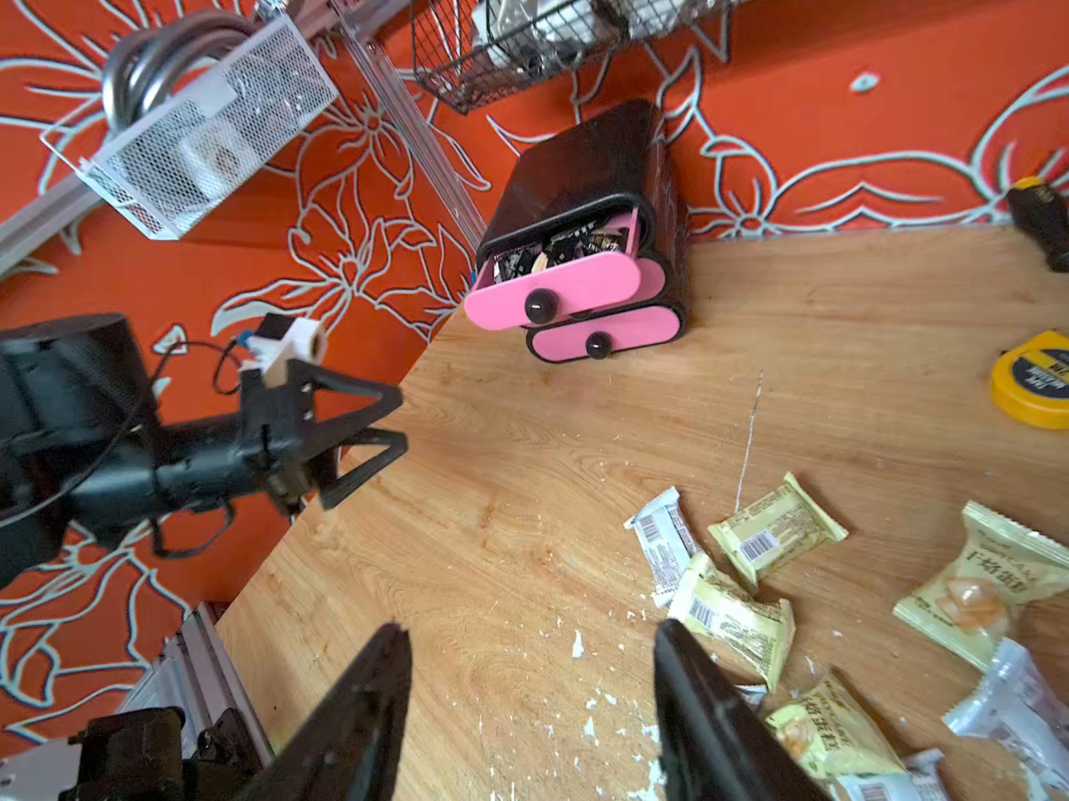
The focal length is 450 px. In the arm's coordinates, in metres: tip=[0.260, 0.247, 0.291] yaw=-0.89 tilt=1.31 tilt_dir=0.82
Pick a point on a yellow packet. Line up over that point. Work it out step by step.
Yellow packet: pixel (1012, 565)
Where the gripper would land: below the image
Error right in the image ≈ 0.175 m
Error up in the image ≈ 0.087 m
Image right, in the arm's axes = (cos(yaw), sin(yaw)) = (cos(-0.89), sin(-0.89)) = (0.629, -0.777)
Image up, in the arm's axes = (-sin(yaw), cos(yaw)) = (0.777, 0.629)
Move = error right × image right + error up × image up = 0.175 × (0.629, -0.777) + 0.087 × (0.777, 0.629) = (0.178, -0.081) m
New position = tip + move = (0.260, 0.247) + (0.178, -0.081) = (0.438, 0.166) m
Distance to move = √(0.178² + (-0.081)²) = 0.196 m
Lined up before moving (within 0.02 m)? 0.196 ≥ 0.02, so no
